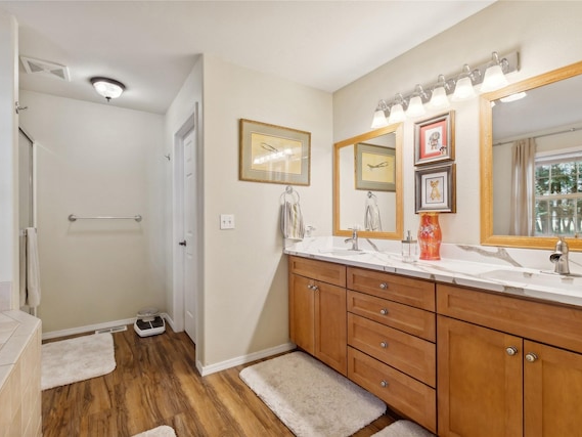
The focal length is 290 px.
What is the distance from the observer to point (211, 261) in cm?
214

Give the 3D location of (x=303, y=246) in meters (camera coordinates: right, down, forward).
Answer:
(0.10, 0.25, 2.59)

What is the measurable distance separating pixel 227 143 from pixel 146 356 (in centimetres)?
187

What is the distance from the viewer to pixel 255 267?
235 cm

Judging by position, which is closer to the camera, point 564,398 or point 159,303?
point 564,398

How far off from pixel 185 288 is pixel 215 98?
5.90 ft

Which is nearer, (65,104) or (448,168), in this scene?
(448,168)

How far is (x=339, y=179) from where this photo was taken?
2738mm

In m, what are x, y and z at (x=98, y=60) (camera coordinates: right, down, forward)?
(-1.49, -1.21, 2.17)

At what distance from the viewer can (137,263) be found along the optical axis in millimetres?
3139

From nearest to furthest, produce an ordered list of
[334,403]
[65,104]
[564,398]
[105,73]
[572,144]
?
[564,398] < [572,144] < [334,403] < [105,73] < [65,104]

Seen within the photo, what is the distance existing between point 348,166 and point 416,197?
0.75 metres

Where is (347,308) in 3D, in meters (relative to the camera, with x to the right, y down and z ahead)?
(0.37, 0.59, 1.91)

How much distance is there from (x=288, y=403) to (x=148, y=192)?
2.58 meters

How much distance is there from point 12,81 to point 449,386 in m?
2.79

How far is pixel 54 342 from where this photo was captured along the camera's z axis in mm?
2573

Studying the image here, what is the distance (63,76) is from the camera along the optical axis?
92.9 inches

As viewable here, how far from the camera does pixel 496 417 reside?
1216 millimetres

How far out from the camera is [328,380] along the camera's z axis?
79.7 inches

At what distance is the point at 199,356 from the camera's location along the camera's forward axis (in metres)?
2.17

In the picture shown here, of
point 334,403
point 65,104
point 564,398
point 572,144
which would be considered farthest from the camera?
point 65,104

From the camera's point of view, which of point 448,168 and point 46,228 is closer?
point 448,168

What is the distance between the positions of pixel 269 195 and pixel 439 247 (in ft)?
4.27
